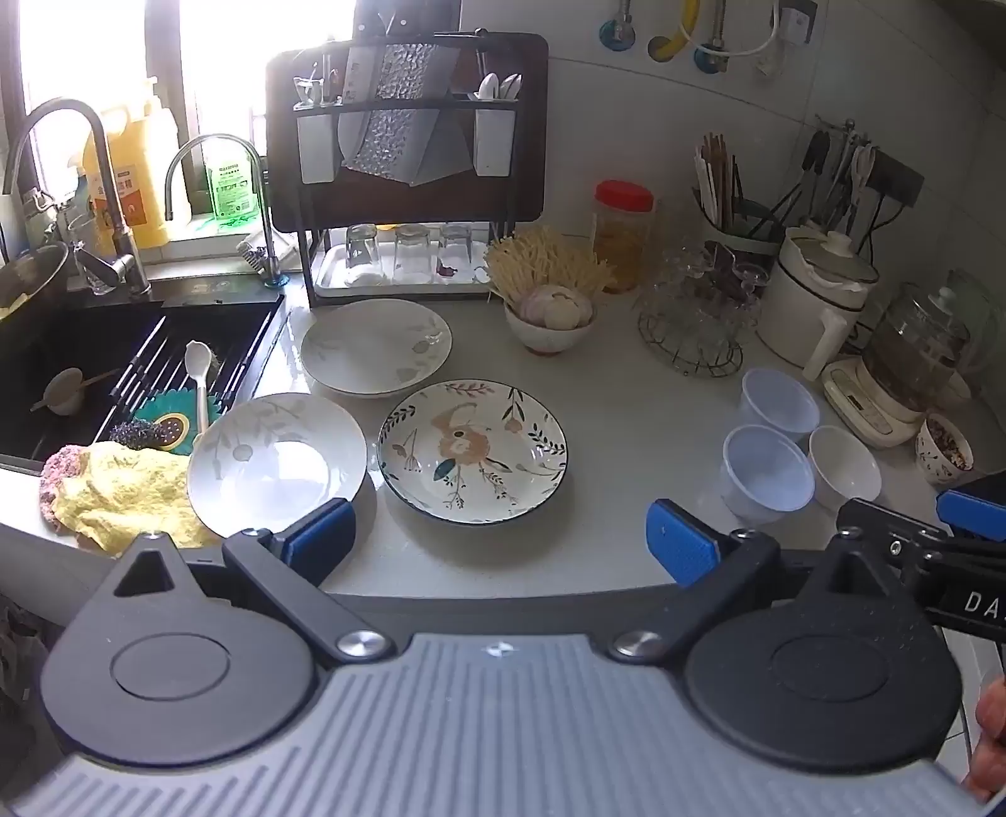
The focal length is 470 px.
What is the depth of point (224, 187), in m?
0.675
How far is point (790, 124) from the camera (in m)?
0.621
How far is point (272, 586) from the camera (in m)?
0.072
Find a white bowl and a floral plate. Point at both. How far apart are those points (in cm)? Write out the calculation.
White bowl: pixel (766, 477), depth ≈ 48.5 cm
Floral plate: pixel (469, 452), depth ≈ 47.0 cm
Offset across the image ≈ 34.4 cm
Depth offset = 48.5 - 47.0 = 1.5 cm
Distance = sqrt(offset across the image^2 + depth offset^2) = sqrt(34.4^2 + 1.5^2) = 34.4 cm
